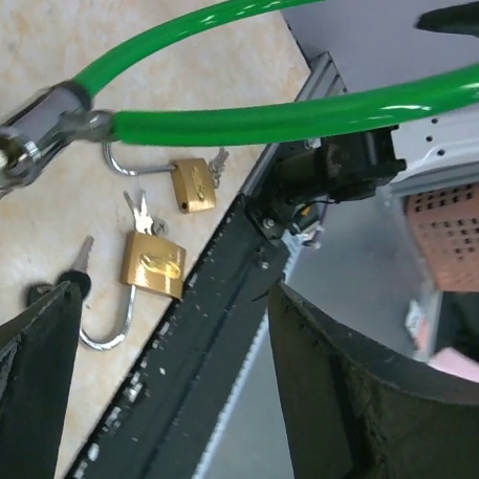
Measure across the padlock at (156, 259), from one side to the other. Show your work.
True size ~ 5.1 cm
Edges: (148, 289), (162, 237)
Size in pixels = sqrt((162 - 148)**2 + (289 - 237)**2) = 54 px
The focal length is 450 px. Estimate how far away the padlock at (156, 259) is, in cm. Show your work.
Depth = focal length * true size / size in pixels = 450 * 5.1 / 54 = 42.5 cm
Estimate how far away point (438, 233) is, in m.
0.880
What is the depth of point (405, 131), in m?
0.480
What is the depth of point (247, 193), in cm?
55.8
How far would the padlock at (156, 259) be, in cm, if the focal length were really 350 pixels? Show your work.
Depth = focal length * true size / size in pixels = 350 * 5.1 / 54 = 33.1 cm
